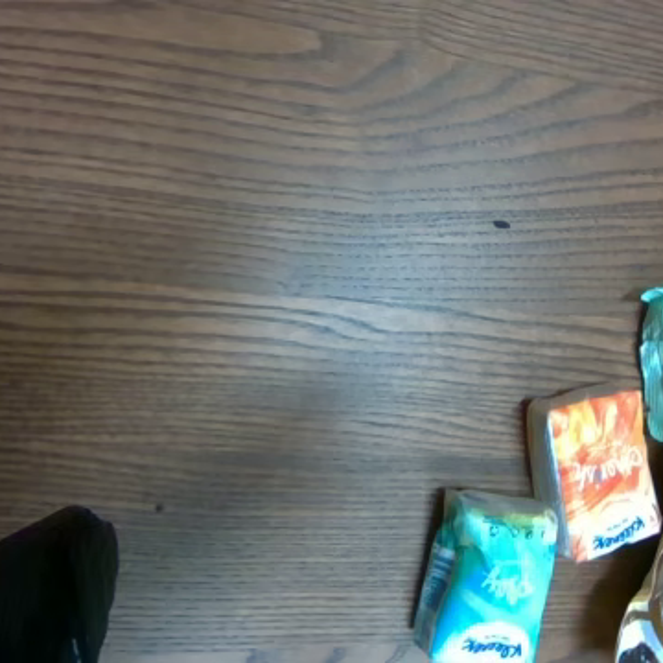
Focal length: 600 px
If this photo were rotated a quarter turn clockwise, which part would the teal packet @ (x=492, y=555) end up in, bottom or top?
bottom
Which half of the frame is the better place to drop a tool that must not touch the smaller nut packet @ (x=586, y=441), left or right?
left
If you pan a magnifier upward starting at the photo's bottom edge, which of the smaller nut packet @ (x=586, y=441) or the teal packet @ (x=492, y=555) does it pass over first?
the teal packet
